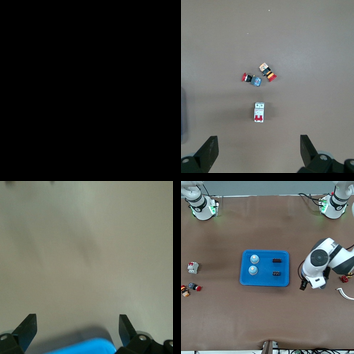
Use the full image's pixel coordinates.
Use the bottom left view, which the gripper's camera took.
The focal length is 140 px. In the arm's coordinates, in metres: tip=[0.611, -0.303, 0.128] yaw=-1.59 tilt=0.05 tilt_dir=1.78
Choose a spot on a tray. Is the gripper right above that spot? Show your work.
Tray: pixel (85, 347)
Where the gripper would land: (84, 292)
Error right in the picture ≈ 0.002 m
Error up in the picture ≈ -0.104 m
Picture right, in the arm's axes = (cos(yaw), sin(yaw)) = (cos(-1.59), sin(-1.59)) = (-0.019, -1.000)
Picture up, in the arm's axes = (-sin(yaw), cos(yaw)) = (1.000, -0.019)
Move = error right · picture right + error up · picture up = 0.002 · (-0.019, -1.000) + (-0.104) · (1.000, -0.019) = (-0.104, 0.000) m
Goal = tip + move = (0.611, -0.303) + (-0.104, 0.000) = (0.507, -0.303) m
Length of the move = √((-0.104)² + 0.000²) = 0.104 m
Lined up (within 0.02 m)? 0.104 ≥ 0.02, so no
